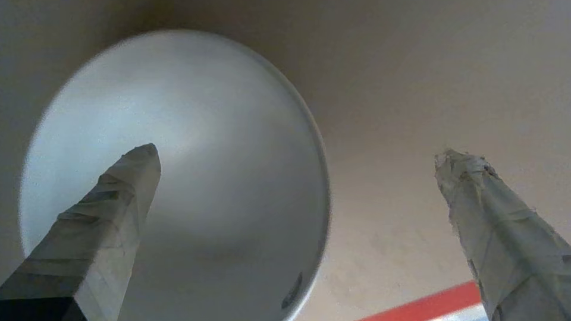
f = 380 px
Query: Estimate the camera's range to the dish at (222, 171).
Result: 17.0 centimetres.
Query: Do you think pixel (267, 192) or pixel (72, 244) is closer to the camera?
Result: Pixel (72, 244).
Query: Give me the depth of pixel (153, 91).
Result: 16.4 centimetres.
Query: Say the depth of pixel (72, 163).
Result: 15.7 centimetres.
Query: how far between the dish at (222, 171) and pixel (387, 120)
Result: 8.0 centimetres.
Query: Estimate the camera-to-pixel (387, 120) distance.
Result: 18.0 centimetres.
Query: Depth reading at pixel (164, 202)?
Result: 17.5 centimetres.
